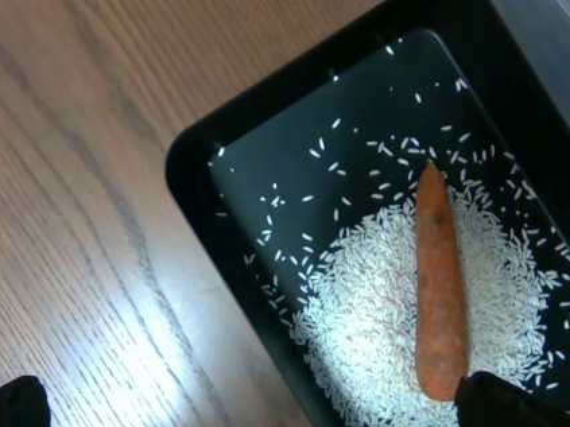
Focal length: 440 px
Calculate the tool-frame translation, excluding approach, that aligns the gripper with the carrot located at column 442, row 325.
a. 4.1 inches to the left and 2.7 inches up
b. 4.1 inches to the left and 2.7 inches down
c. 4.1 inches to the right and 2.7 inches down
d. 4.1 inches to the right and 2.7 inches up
c
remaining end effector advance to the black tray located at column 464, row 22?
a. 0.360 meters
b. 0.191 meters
b
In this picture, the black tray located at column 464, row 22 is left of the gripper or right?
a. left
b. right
b
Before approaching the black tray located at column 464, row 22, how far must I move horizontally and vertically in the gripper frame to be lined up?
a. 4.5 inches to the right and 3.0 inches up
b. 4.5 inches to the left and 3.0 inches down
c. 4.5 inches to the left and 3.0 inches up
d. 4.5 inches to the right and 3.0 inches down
a
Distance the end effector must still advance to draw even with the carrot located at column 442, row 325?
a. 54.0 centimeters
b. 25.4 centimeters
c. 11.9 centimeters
c
